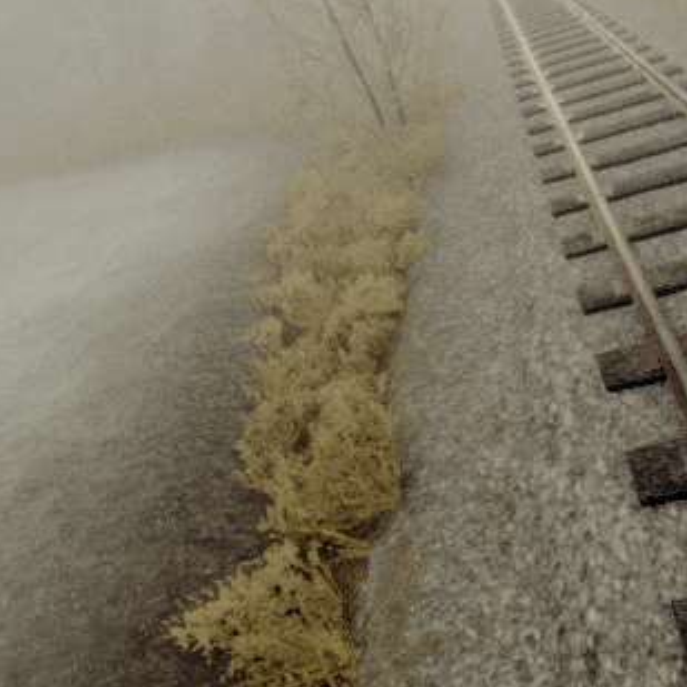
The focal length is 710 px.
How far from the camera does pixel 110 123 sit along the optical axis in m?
30.0

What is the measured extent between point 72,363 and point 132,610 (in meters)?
5.34

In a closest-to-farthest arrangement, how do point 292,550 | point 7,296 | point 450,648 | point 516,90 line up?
point 450,648 → point 292,550 → point 516,90 → point 7,296

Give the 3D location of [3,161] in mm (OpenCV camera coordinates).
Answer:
(-13170, -7421, 29370)

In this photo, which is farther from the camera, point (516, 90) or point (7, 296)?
point (7, 296)

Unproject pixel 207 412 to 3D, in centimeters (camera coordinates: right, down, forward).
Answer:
(-135, 64, 793)

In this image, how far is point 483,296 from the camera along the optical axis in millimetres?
6591

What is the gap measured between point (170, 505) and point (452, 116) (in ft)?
28.4

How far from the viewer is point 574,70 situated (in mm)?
11632

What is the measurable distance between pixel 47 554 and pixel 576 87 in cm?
943

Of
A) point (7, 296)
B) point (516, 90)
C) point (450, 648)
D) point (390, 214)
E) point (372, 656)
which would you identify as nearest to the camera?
point (450, 648)

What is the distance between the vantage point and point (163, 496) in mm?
6985

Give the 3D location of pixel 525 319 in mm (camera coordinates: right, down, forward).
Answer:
(1563, -227, 5925)

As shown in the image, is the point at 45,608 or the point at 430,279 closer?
the point at 45,608

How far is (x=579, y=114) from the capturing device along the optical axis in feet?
30.8

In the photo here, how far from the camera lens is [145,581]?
6.15 metres

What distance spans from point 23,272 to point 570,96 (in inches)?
461

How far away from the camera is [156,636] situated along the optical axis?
5601mm

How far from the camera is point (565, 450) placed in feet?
14.6

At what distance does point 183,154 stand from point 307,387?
638 inches

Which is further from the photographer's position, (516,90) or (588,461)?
(516,90)

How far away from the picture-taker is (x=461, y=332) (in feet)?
20.5
